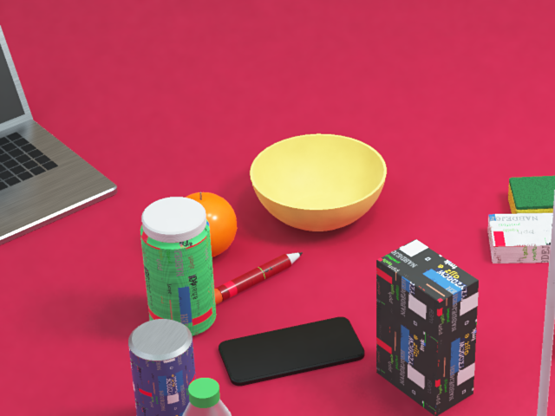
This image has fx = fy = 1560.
**Can you tell how far point (146,335) is from the camera in m? Leave out the unit.**
1.61

**If I'm looking through this camera, how far away is the phone at (290,351) in m? Leave out the unit.**
1.76

**What's the distance to point (284,37) from the camera position in m? Leave out the unit.**
2.37

**Using depth, how far is the marker at (254,276) from the phone at (290,351) in m? Leave out the unit.**
0.14

**What's the camera's distance to the marker at (254,276) in m? Leave out the unit.**
1.86

**Give an estimate of the distance between the box at (426,326) and the jar at (179,263). Report lengths in m. Leave out the unit.**
0.29

